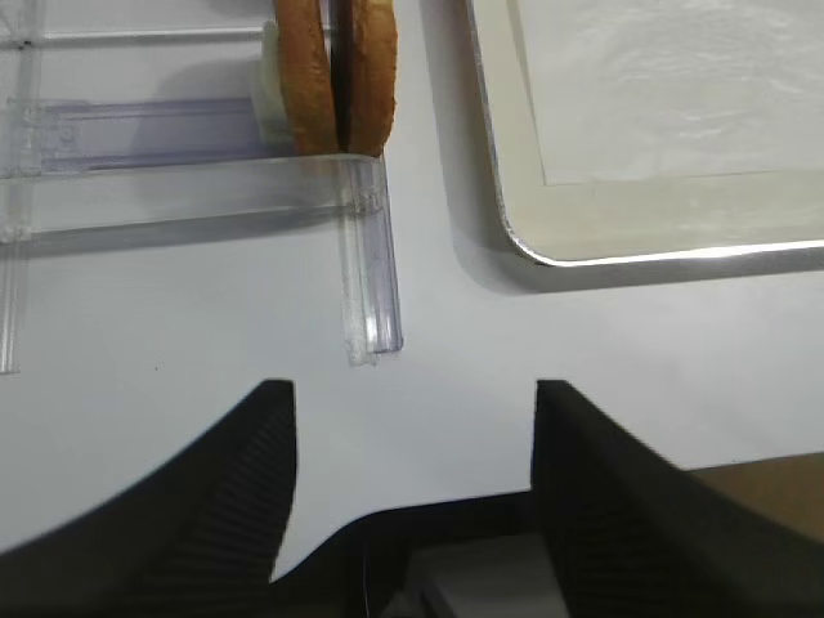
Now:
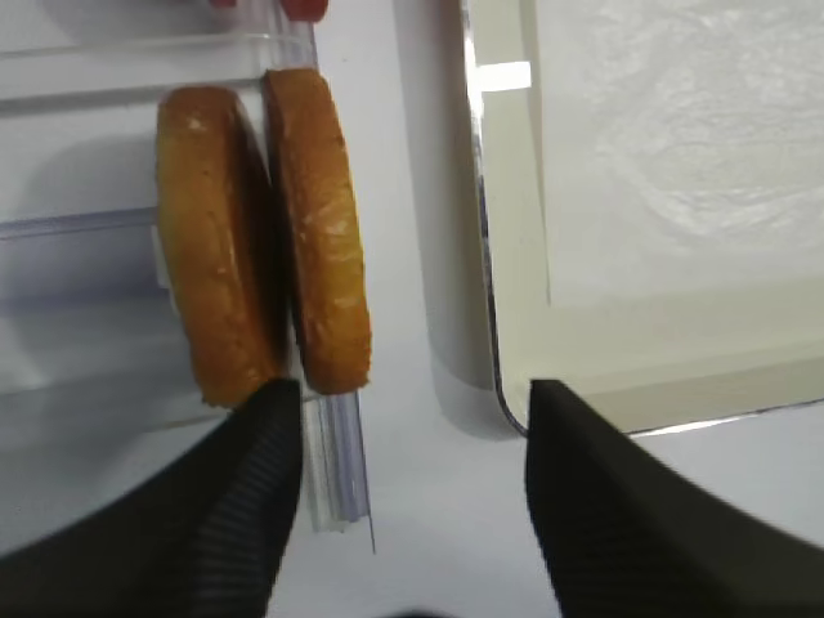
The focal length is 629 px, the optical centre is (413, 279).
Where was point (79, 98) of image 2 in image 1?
[206, 35]
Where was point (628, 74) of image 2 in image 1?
[587, 30]
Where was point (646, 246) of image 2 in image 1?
[619, 143]
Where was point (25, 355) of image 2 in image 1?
[136, 197]
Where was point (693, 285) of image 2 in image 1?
[663, 173]
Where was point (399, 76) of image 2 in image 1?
[423, 30]
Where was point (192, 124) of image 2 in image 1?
out of view
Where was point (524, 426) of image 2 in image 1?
[529, 253]
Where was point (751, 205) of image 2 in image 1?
[699, 118]
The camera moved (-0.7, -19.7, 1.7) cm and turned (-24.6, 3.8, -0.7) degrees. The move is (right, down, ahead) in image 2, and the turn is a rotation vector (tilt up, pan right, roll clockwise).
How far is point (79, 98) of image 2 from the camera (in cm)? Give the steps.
In image 1: (206, 35)
Lens distortion: small
Without the rotation = (206, 35) rotated by (24.6, -3.8, 0.7) degrees = (83, -389)
Disparity in y = -389 - 98 = -487 px
Pixels from centre = -389 - 279 = -668 px
Depth = (focal length * move down - pixels from centre * move ahead) / disparity = (629 * (-19.7) - (-668) * 1.7) / (-487) = (-12391.3 - (-1135.6)) / (-487) = -11255.7 / (-487) = 23.1 cm
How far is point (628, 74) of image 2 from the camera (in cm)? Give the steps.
In image 1: (587, 30)
Lens distortion: small
Without the rotation = (587, 30) rotated by (24.6, -3.8, 0.7) degrees = (599, -363)
Disparity in y = -363 - 74 = -437 px
Pixels from centre = -363 - 279 = -642 px
Depth = (focal length * move down - pixels from centre * move ahead) / disparity = (629 * (-19.7) - (-642) * 1.7) / (-437) = (-12391.3 - (-1091.4)) / (-437) = -11299.9 / (-437) = 25.9 cm
